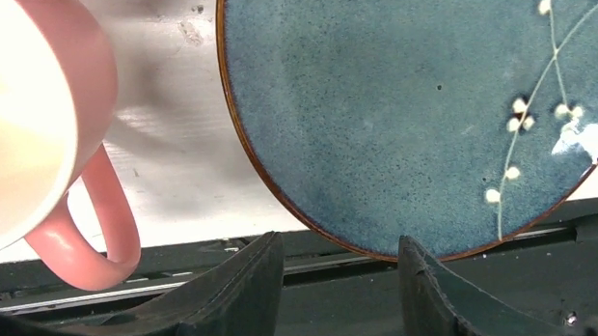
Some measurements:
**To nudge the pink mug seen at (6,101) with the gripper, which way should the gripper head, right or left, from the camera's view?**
Left

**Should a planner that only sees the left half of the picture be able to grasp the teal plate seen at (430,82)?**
No

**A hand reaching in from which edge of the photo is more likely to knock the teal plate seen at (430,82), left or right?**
Right

